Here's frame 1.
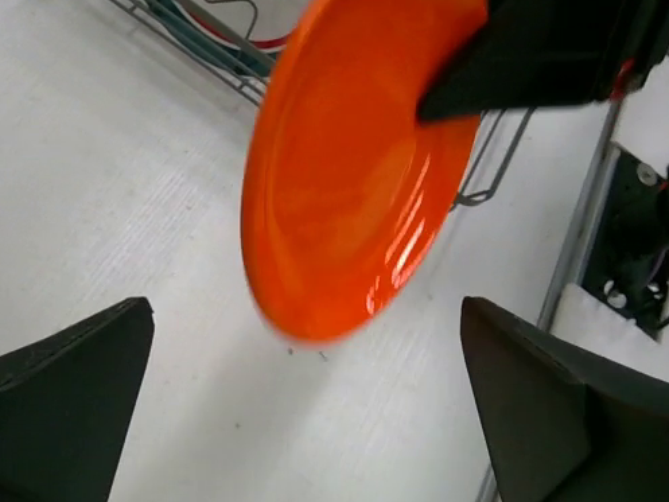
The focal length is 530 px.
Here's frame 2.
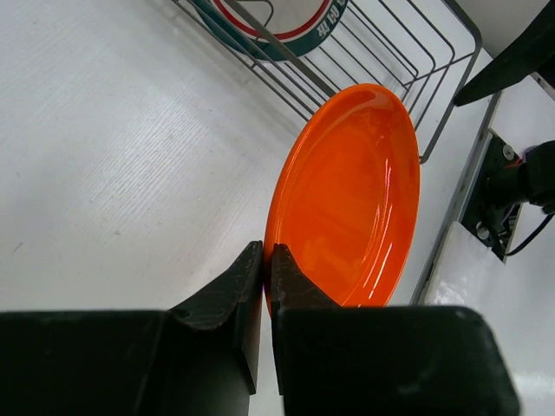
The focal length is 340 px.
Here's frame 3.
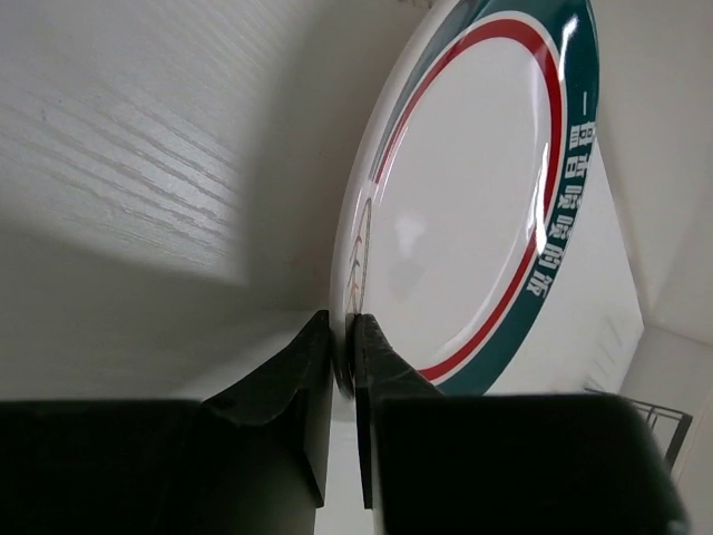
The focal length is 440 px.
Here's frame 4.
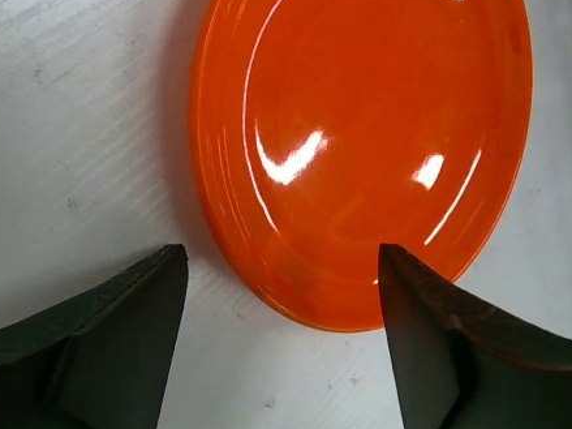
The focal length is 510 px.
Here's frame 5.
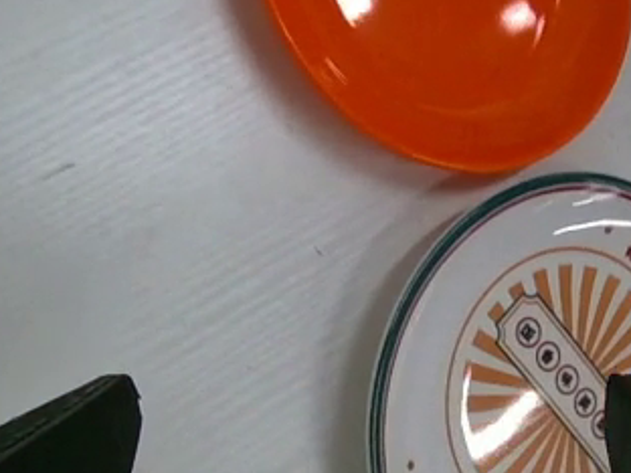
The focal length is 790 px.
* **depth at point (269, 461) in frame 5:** 9.7 inches
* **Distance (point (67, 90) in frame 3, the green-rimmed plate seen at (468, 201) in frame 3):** 5.8 inches
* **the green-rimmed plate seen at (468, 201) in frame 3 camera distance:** 7.4 inches
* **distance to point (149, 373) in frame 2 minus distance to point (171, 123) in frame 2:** -13.4 inches
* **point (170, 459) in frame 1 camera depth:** 14.7 inches
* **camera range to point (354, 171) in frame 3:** 5.0 inches
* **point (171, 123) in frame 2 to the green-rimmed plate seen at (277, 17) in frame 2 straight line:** 6.4 inches
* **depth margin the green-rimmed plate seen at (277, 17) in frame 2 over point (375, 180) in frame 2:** 5.7 inches
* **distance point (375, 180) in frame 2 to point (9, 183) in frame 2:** 12.6 inches
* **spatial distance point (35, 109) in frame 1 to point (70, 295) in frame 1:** 6.0 inches
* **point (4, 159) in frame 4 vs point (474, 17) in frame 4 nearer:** Point (4, 159) in frame 4
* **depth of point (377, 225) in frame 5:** 10.4 inches
